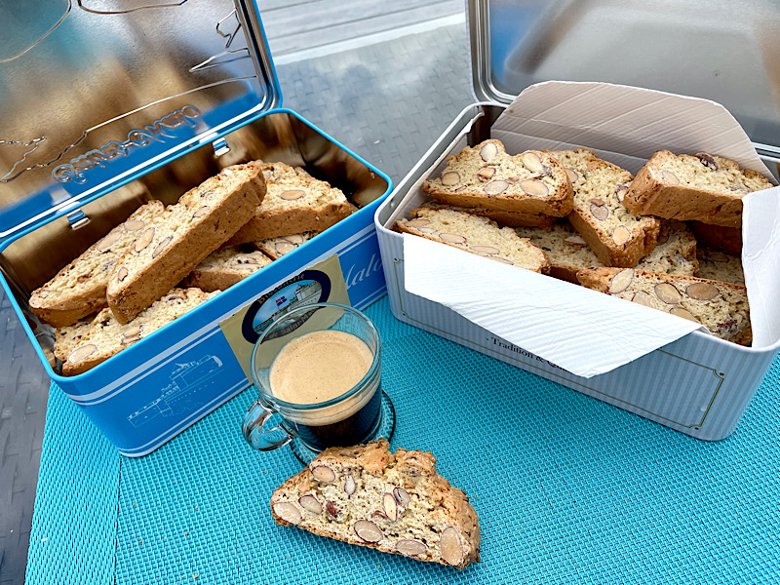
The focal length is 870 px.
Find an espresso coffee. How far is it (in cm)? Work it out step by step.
Position in the image: (328, 382)
Endpoints: (303, 335), (354, 444)
Span in the image = sqrt((354 - 303)^2 + (444 - 335)^2) = 120 px
True span ≈ 5.7 cm
Distance from the camera = focal length * true span / span in the image = 870 * 5.7 / 120 = 41.3 cm
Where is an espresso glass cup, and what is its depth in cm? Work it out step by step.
Position in the image: (304, 376)
Endpoints: (294, 452), (343, 306)
Span in the image = sqrt((343 - 294)^2 + (452 - 306)^2) = 154 px
True span ≈ 7.5 cm
Distance from the camera = focal length * true span / span in the image = 870 * 7.5 / 154 = 42.4 cm
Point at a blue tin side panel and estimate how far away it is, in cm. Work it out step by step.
Position in the image: (204, 350)
Endpoints: (96, 423), (388, 189)
Span in the image = sqrt((388 - 96)^2 + (423 - 189)^2) = 374 px
True span ≈ 19.0 cm
Distance from the camera = focal length * true span / span in the image = 870 * 19.0 / 374 = 44.2 cm
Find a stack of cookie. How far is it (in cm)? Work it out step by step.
Position in the image: (605, 224)
Endpoints: (424, 186), (740, 251)
Span in the image = sqrt((740 - 424)^2 + (251 - 186)^2) = 323 px
True span ≈ 17.1 cm
Distance from the camera = focal length * true span / span in the image = 870 * 17.1 / 323 = 46.1 cm
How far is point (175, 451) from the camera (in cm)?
45.9
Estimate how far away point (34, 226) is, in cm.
48.4
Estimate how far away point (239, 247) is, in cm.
49.9
